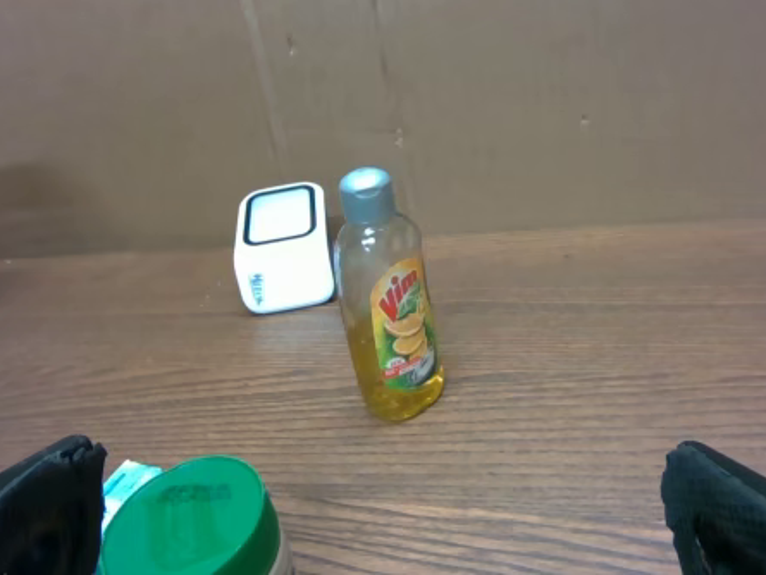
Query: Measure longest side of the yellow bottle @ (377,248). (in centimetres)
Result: 16.5
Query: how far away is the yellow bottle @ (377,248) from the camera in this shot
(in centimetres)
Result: 33.0
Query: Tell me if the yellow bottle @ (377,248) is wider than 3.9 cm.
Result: Yes
